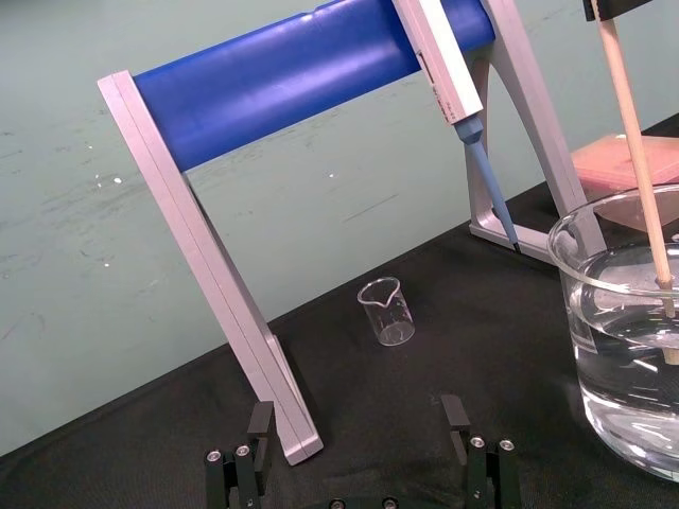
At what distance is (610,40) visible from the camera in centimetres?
16.4

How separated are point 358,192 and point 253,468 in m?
0.623

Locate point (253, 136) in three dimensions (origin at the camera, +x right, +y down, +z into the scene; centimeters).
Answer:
(-5.8, -7.6, 26.9)

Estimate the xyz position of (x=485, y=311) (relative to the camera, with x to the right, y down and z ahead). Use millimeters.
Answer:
(117, 47, 347)

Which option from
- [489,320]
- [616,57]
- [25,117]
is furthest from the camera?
[25,117]

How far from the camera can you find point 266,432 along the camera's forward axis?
166 millimetres

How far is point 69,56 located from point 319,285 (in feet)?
1.674

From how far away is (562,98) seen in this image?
0.796 metres

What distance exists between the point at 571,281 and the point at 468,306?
0.183 meters

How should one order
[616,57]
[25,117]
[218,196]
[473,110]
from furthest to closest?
[218,196]
[25,117]
[473,110]
[616,57]

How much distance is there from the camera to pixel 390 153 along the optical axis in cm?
72.7

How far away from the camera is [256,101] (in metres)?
0.260

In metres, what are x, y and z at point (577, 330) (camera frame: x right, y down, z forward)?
(0.109, 0.035, 0.194)

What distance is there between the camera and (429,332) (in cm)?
35.2

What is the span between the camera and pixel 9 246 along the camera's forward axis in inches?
24.06

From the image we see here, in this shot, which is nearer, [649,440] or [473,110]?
[649,440]

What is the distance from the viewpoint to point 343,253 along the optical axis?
78.1 cm

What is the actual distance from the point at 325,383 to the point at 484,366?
5.16 inches

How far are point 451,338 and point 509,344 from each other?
45 millimetres

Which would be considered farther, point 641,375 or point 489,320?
point 489,320

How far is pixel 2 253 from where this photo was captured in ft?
2.014

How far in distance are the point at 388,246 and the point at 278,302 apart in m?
0.233

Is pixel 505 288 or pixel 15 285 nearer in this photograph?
pixel 505 288
